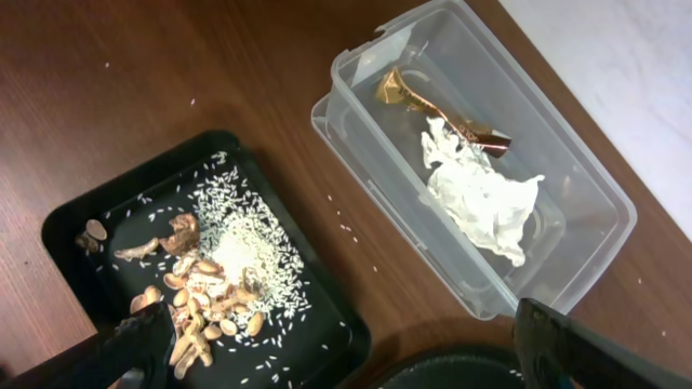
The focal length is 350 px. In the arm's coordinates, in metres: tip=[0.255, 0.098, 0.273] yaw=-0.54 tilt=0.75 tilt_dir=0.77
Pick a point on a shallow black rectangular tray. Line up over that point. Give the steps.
Shallow black rectangular tray: at (104, 286)
Going straight down, the gripper lands at: (280, 298)
Offset right in the picture ≈ -0.164 m
Offset up in the picture ≈ 0.009 m
Picture right, in the arm's axes = (cos(yaw), sin(yaw)) = (cos(-0.54), sin(-0.54)) = (0.858, -0.514)
Picture up, in the arm's axes = (-sin(yaw), cos(yaw)) = (0.514, 0.858)
Move = offset right · picture right + offset up · picture up = -0.164 · (0.858, -0.514) + 0.009 · (0.514, 0.858) = (-0.136, 0.092) m
New position = tip + move = (0.255, 0.098) + (-0.136, 0.092) = (0.119, 0.190) m
Length of the move = √((-0.136)² + 0.092²) = 0.164 m
Lined up before the move (within 0.02 m)? 0.164 ≥ 0.02, so no
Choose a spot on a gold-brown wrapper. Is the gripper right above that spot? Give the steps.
Gold-brown wrapper: at (395, 93)
Going straight down, the gripper lands at: (280, 298)
Offset right in the picture ≈ 0.121 m
Offset up in the picture ≈ 0.240 m
Picture right, in the arm's axes = (cos(yaw), sin(yaw)) = (cos(-0.54), sin(-0.54)) = (0.858, -0.514)
Picture up, in the arm's axes = (-sin(yaw), cos(yaw)) = (0.514, 0.858)
Move = offset right · picture right + offset up · picture up = 0.121 · (0.858, -0.514) + 0.240 · (0.514, 0.858) = (0.227, 0.144) m
New position = tip + move = (0.255, 0.098) + (0.227, 0.144) = (0.482, 0.242) m
Length of the move = √(0.227² + 0.144²) = 0.269 m
Lined up (within 0.02 m)? 0.269 ≥ 0.02, so no
